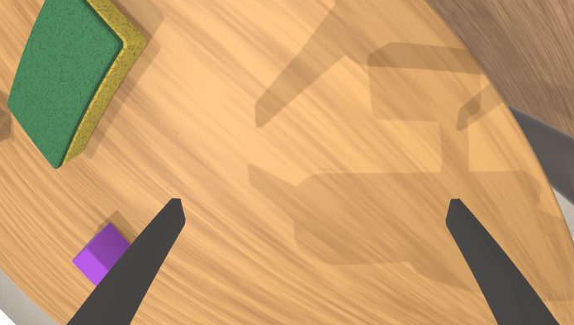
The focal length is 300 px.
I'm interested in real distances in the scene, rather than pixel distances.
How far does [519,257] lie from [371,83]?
17.5 cm

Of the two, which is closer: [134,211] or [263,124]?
[263,124]

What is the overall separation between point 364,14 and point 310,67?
35 mm

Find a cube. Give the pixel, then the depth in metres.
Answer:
[101,253], 0.162 metres

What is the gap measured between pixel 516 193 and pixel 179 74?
20.5 cm

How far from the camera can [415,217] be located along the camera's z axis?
155mm

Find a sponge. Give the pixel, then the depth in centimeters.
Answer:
(71,68), 11.1 centimeters

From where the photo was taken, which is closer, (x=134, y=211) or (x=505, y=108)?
(x=505, y=108)

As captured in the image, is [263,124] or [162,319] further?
[162,319]

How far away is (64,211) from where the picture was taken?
0.186 metres

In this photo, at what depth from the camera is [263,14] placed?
4.76 inches

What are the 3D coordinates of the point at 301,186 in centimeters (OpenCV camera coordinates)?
(0.8, 1.3, 15.4)

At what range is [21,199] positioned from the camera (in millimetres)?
191

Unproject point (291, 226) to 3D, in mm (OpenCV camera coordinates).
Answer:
(2, 36, 165)

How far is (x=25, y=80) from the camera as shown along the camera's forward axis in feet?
0.380

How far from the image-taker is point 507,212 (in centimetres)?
14.9

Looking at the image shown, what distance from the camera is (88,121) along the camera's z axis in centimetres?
13.6

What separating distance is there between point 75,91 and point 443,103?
18.1 centimetres

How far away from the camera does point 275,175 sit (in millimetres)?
153
